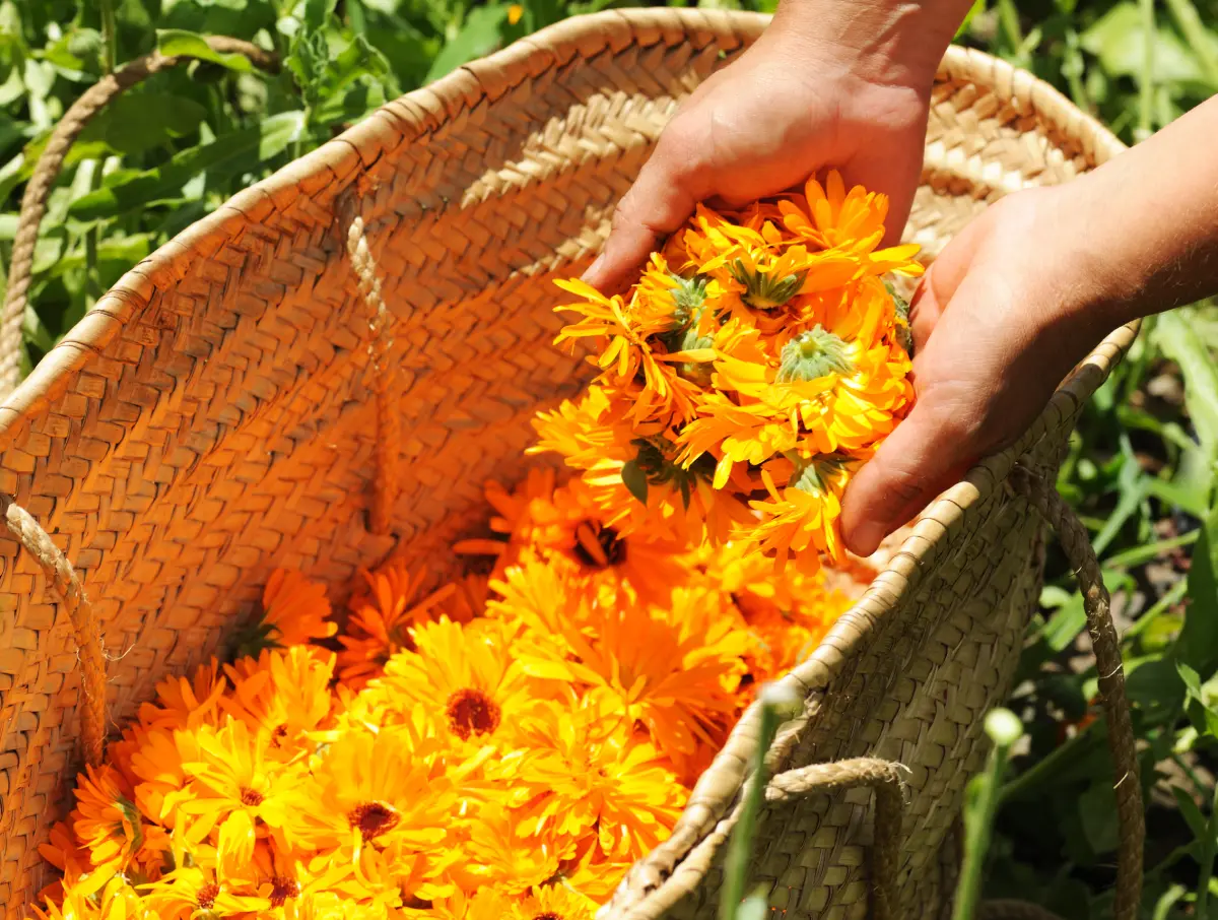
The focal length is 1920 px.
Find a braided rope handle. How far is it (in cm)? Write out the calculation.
Pixel: (379, 380)
Edge pixels: (359, 217), (389, 531)
Size in pixels = √((389 - 359)² + (531 - 217)²) = 315 px
Actual size ≈ 13.1 cm
Distance = focal length × actual size / size in pixels = 1920 × 13.1 / 315 = 79.8 cm
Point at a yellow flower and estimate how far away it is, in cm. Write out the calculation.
Pixel: (591, 778)
Edge pixels: (516, 729), (669, 831)
Size in pixels = √((669 - 516)² + (831 - 729)²) = 184 px
Actual size ≈ 6.8 cm
Distance = focal length × actual size / size in pixels = 1920 × 6.8 / 184 = 71.0 cm
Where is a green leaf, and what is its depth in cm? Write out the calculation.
Pixel: (190, 166)
Edge pixels: (71, 214), (302, 120)
Size in pixels = √((302 - 71)² + (214 - 120)²) = 249 px
Actual size ≈ 11.2 cm
Distance = focal length × actual size / size in pixels = 1920 × 11.2 / 249 = 86.4 cm
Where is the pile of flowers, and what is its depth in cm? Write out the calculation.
Pixel: (744, 374)
Edge pixels: (616, 528), (887, 202)
Size in pixels = √((887 - 616)² + (528 - 202)²) = 424 px
Actual size ≈ 15.0 cm
Distance = focal length × actual size / size in pixels = 1920 × 15.0 / 424 = 67.9 cm
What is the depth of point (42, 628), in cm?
69.1
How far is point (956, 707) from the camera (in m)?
0.705
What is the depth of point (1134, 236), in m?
0.643
